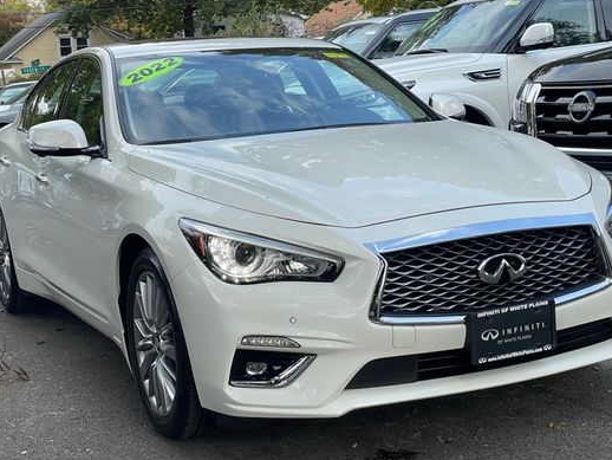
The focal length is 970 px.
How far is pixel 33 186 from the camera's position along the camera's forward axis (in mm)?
5397

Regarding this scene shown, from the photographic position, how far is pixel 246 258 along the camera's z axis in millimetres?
3403

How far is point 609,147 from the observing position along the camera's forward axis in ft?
18.5

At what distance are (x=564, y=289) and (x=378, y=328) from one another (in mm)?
772

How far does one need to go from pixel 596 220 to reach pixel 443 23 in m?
6.23

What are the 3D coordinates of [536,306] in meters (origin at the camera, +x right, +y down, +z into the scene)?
(0.82, 0.27, 3.42)

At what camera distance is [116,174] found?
4.28m

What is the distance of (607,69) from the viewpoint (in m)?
5.76

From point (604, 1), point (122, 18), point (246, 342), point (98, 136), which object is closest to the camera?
point (246, 342)

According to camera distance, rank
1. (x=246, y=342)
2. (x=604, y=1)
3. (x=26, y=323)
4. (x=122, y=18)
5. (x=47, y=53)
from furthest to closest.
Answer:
(x=47, y=53) → (x=122, y=18) → (x=604, y=1) → (x=26, y=323) → (x=246, y=342)

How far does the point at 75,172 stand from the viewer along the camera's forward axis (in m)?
4.70

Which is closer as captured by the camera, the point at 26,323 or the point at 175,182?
the point at 175,182

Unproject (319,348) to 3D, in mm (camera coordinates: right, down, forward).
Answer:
(46, 400, 3282)

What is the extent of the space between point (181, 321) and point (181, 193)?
53 cm

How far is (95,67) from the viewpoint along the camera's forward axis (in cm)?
516

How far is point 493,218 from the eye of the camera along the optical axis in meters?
3.44

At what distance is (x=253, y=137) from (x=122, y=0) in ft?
138

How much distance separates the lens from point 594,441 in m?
3.64

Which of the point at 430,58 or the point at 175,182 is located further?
the point at 430,58

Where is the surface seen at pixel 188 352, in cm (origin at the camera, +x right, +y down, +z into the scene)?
(-43, 45, 355)

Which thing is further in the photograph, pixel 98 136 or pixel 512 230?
pixel 98 136

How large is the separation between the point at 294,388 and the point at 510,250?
2.99 ft

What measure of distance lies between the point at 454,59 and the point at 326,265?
5564 millimetres
